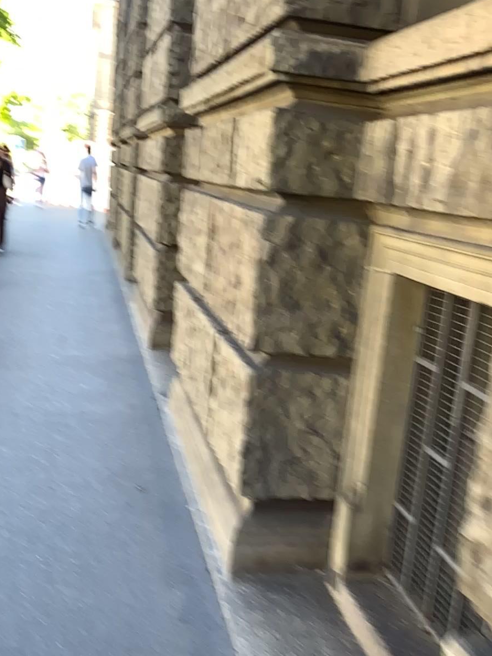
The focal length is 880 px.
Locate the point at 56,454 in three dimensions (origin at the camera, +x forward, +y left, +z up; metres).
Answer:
(4.19, 0.90, -0.60)

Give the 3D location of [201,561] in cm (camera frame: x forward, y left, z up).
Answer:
(315, 16, -85)

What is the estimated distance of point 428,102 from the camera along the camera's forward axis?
91.9 inches

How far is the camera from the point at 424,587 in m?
2.57

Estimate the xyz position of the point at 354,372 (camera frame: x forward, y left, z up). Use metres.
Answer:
(2.90, -0.36, -0.14)

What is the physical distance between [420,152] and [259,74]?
103cm

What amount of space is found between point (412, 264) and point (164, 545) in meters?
1.47

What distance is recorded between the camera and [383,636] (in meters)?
2.52

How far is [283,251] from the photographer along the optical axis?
283cm

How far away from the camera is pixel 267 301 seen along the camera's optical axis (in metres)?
2.89

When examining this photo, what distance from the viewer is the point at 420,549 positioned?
2.61 meters

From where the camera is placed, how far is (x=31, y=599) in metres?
2.79

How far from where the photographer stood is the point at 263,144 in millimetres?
3086

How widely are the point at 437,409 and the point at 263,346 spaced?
2.05ft

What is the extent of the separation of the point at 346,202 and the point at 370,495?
0.98 metres

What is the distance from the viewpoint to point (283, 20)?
2.78 m
